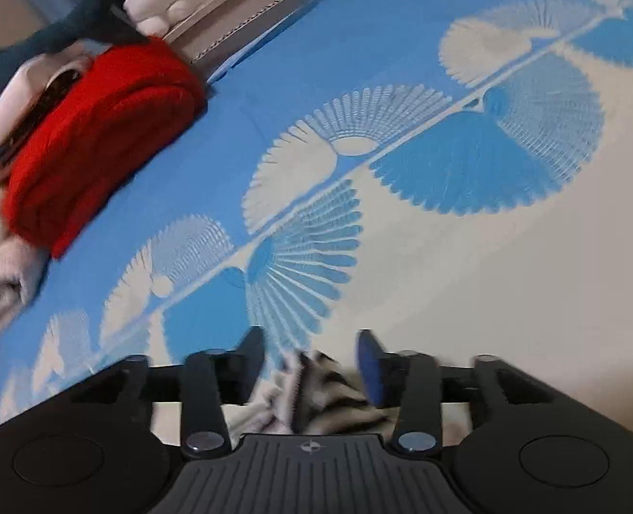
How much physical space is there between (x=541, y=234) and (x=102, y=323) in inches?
22.51

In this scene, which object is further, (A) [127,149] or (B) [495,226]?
(A) [127,149]

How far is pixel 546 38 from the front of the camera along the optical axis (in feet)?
1.000

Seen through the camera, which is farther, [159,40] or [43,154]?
[159,40]

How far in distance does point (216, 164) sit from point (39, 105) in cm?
54.1

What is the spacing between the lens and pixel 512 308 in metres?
0.210

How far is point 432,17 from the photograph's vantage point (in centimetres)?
44.5

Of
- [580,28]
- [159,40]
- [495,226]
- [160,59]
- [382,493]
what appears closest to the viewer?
[382,493]

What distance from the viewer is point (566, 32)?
29.2cm

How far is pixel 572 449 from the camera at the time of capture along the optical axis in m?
0.046

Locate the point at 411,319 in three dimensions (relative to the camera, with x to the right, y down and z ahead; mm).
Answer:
(67, 44, 246)

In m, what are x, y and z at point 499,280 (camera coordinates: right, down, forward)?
(0.126, 0.016, 0.225)

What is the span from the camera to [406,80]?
392mm

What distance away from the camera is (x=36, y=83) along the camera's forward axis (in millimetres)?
563

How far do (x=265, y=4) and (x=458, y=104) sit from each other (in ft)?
3.096

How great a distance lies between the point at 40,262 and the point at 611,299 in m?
1.108

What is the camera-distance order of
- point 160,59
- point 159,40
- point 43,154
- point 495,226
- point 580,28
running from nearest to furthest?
1. point 495,226
2. point 580,28
3. point 43,154
4. point 160,59
5. point 159,40

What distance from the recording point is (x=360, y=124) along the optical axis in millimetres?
389

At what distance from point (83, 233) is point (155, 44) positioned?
1.659ft

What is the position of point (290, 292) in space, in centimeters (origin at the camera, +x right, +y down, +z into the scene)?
(-2.3, 3.2, 31.9)

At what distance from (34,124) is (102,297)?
0.507 m

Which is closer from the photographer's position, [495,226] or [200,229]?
[495,226]

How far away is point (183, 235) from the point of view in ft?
1.565
